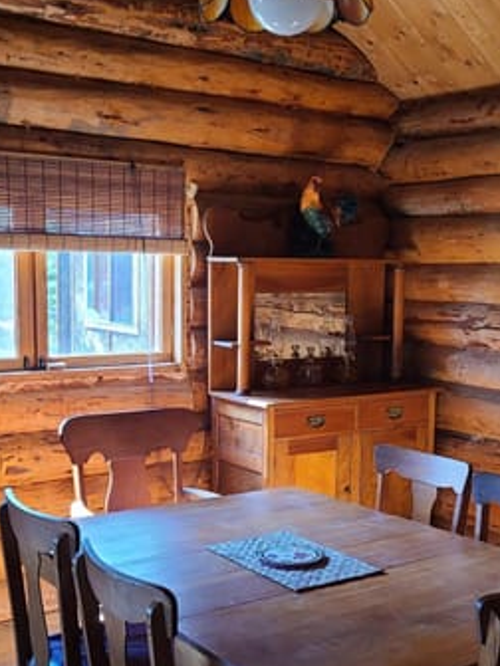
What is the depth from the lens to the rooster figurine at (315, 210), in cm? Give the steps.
Edge pixels: (306, 181), (328, 252)
Real span across the line of sight ≈ 36.1 cm
Span in the image = √((328 - 306)² + (252 - 181)²) = 74 px
Focal length ≈ 910 px
Distance = focal length × real span / span in the image = 910 × 36.1 / 74 = 443.9 cm
